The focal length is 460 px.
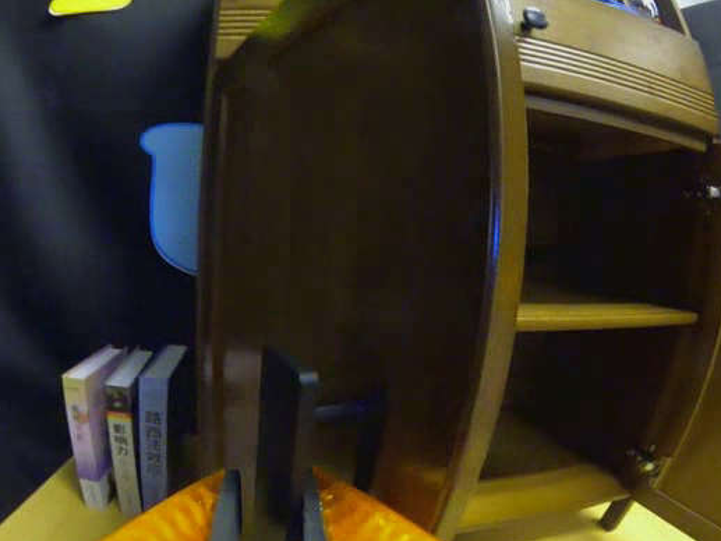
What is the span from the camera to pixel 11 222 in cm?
63.7

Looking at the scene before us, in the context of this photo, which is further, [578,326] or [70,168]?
[70,168]

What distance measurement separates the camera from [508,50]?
0.343 feet

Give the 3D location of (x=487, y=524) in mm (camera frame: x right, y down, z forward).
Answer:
(175, 347, 451)

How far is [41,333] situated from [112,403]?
1.300 feet

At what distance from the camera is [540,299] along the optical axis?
20.58 inches

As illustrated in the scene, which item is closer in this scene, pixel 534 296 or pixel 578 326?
pixel 578 326

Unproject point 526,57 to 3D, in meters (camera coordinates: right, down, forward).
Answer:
(0.166, -0.217, 0.352)

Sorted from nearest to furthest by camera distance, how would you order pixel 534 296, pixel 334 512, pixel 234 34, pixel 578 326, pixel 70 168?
pixel 334 512
pixel 234 34
pixel 578 326
pixel 534 296
pixel 70 168

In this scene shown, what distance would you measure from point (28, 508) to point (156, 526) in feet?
1.916

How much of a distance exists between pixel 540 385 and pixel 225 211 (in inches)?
28.39

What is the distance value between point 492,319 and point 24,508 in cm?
66.1

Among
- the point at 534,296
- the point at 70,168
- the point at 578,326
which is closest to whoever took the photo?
the point at 578,326

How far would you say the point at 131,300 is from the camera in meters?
0.728

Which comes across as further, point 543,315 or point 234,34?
point 543,315

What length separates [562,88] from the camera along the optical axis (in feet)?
1.177

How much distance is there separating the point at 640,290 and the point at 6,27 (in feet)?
4.078

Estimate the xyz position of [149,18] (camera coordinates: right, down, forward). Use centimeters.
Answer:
(-37.6, -56.0, 66.1)

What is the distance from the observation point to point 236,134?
0.982ft

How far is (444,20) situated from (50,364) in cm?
90.2

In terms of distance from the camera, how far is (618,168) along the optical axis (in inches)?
22.94

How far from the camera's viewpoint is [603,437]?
22.68 inches

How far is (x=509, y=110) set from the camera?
0.349 feet
